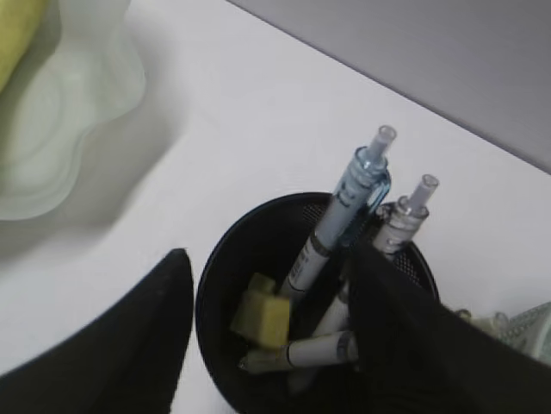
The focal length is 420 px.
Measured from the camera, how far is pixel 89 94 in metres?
0.285

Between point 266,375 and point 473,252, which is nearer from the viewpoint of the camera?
point 266,375

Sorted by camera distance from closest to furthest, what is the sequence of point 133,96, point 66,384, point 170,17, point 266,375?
1. point 66,384
2. point 266,375
3. point 133,96
4. point 170,17

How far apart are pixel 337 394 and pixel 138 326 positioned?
0.131m

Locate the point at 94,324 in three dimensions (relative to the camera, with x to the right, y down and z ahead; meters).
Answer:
(-0.035, 0.025, 0.081)

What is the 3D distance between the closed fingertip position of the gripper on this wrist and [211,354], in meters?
0.042

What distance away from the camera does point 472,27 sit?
230mm

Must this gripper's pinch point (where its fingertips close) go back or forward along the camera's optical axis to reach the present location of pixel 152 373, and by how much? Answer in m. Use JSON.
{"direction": "back", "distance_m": 0.036}

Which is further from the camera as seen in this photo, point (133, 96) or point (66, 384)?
point (133, 96)

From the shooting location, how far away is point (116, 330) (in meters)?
0.078

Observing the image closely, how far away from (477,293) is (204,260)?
15.9 cm

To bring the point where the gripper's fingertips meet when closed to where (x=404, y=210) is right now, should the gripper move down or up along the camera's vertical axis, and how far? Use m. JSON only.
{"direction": "up", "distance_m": 0.019}

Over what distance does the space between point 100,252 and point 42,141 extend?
9.0cm

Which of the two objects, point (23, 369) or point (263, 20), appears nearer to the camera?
point (23, 369)

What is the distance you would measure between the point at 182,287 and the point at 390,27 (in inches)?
8.61

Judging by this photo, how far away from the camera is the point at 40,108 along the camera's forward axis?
28.3 cm

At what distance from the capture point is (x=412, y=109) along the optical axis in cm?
29.5

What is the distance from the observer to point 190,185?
0.261 meters

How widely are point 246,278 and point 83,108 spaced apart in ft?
0.586

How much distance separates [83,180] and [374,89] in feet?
0.663

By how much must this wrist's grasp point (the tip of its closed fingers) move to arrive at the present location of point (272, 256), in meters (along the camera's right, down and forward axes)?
(-0.001, 0.003, 0.063)

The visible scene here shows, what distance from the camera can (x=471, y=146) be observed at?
0.285 meters

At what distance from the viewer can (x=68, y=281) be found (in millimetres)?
234

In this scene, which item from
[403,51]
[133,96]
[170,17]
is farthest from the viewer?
[170,17]

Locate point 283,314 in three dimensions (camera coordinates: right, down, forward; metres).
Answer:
(0.003, 0.052, 0.180)

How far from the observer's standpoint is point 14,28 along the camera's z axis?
0.269 m

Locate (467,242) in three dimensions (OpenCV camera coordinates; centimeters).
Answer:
(11.5, 3.1, 25.8)
